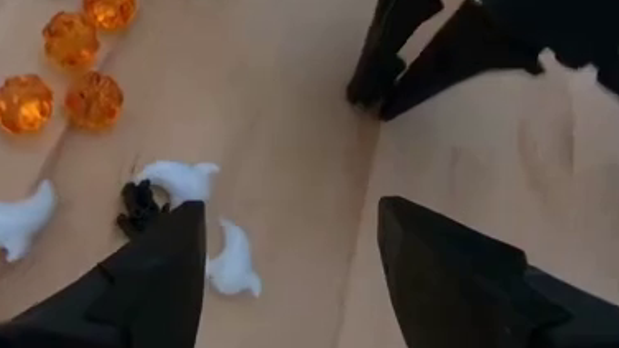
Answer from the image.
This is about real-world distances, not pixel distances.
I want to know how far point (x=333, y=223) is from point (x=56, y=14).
6.0 inches
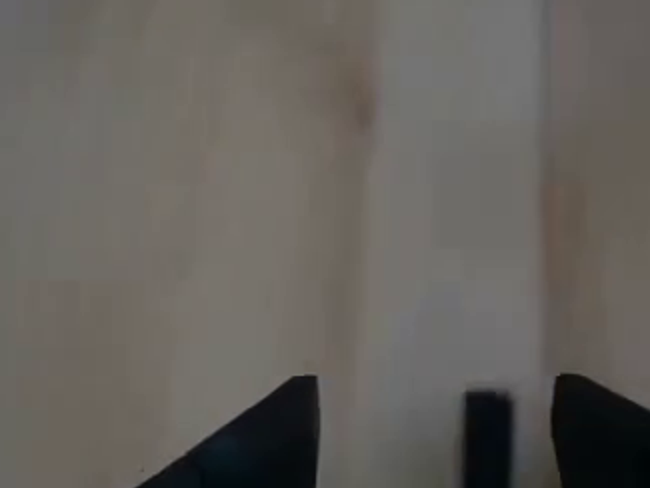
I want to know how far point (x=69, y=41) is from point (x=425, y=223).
5.1 inches
